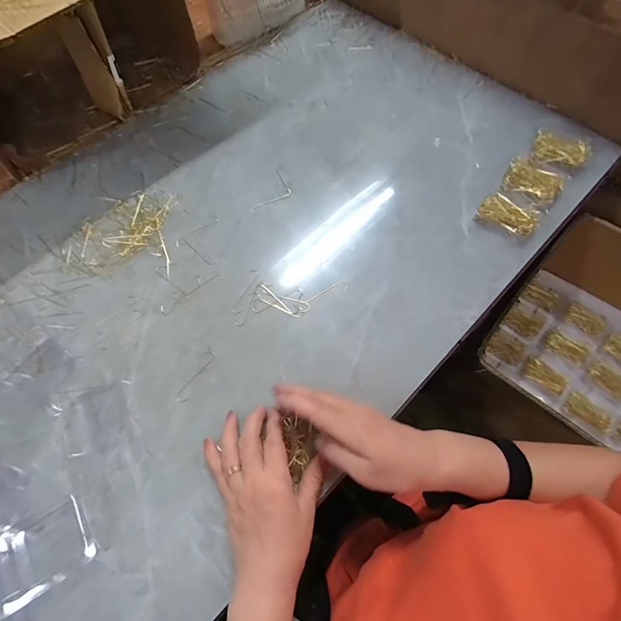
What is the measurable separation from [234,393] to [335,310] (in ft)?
0.500

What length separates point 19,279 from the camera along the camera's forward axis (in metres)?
0.454

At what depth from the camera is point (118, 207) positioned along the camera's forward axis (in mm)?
495

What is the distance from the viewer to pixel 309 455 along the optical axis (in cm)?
34.6

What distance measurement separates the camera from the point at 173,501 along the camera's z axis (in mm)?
347

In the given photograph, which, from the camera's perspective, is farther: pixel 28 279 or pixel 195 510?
pixel 28 279

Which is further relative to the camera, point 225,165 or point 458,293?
point 225,165

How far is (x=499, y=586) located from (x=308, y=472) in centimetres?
16.9

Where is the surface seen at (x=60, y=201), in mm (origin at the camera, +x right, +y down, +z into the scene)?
(-360, -157, 503)

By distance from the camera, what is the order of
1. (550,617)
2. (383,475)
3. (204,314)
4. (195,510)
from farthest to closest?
(204,314) → (195,510) → (383,475) → (550,617)

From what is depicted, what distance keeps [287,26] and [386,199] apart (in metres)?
0.464

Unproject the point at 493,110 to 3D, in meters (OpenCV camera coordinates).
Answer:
(0.294, -0.321, 0.560)

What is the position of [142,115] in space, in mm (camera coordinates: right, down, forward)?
(-277, -322, 578)

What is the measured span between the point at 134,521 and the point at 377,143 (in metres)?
0.587

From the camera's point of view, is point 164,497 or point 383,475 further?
point 164,497

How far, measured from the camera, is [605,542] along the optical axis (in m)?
0.220

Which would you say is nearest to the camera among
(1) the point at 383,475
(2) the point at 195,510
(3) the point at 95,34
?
(1) the point at 383,475

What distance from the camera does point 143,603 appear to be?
0.315 metres

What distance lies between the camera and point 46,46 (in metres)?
0.599

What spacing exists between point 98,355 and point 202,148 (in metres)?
0.341

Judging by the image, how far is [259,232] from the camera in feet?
1.548

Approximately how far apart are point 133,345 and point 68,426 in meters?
0.105

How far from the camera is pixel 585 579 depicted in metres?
0.202
